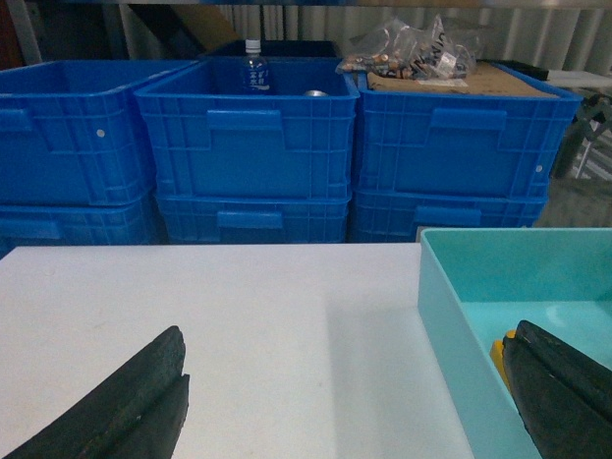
Input: Depth difference? the surface at (100,281) vs. the surface at (584,331). A rough figure will do.
Output: 99 millimeters
Input: Find the distance between the surface at (101,284) and the camera. A rough figure will do.
Output: 525 millimeters
Input: Length of the straight line joining the surface at (238,211) and the surface at (101,284)? A rough figure will do.
Output: 220 millimeters
Input: How much farther into the scene does the surface at (407,232) lie than the surface at (131,400)? A rough figure will do.
Output: 606 millimeters
